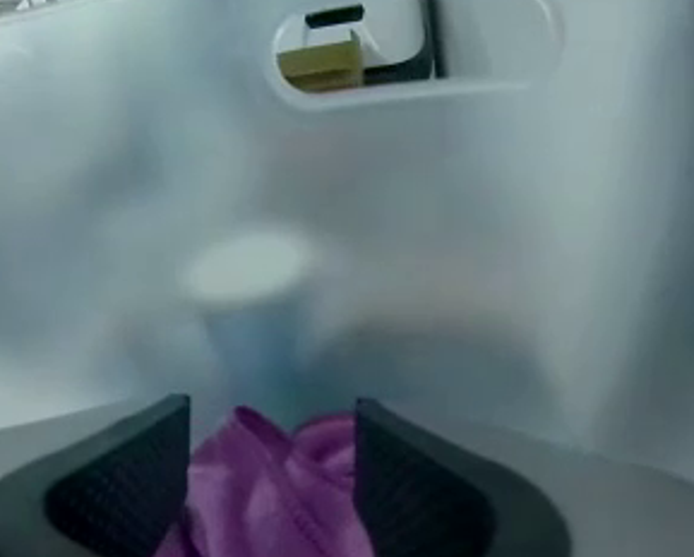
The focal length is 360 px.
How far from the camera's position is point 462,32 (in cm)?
74.4

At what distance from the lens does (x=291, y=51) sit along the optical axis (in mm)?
872

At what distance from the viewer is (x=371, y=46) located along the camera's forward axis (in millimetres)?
898

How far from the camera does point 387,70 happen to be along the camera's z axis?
0.94 metres

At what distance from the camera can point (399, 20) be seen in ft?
2.86

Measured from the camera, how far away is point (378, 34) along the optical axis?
881mm
